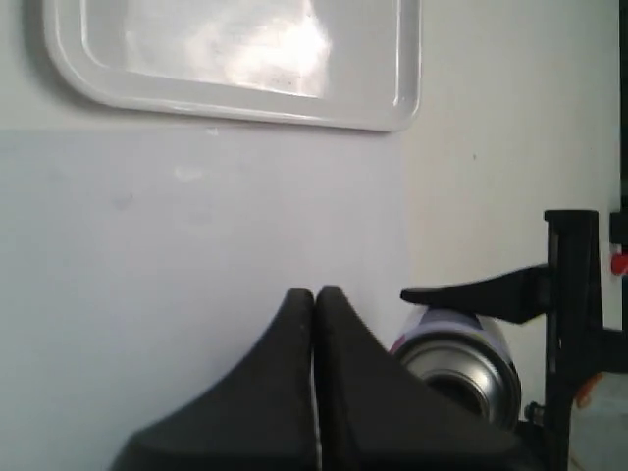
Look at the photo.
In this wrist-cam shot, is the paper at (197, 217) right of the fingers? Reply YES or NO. NO.
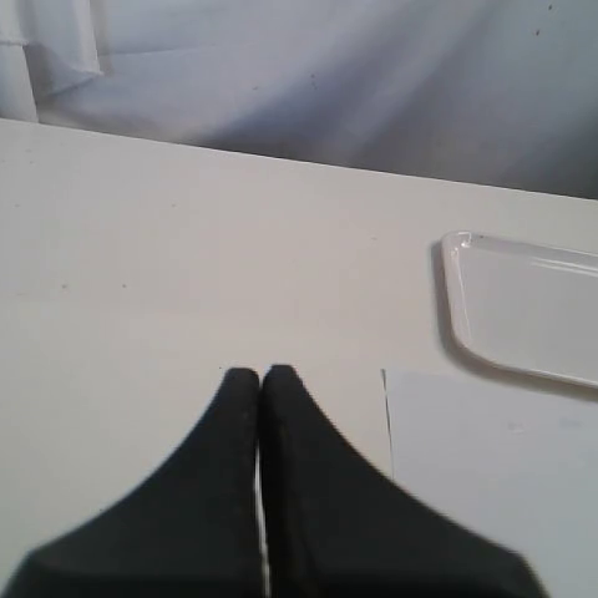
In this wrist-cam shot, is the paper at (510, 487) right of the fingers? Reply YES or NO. YES.
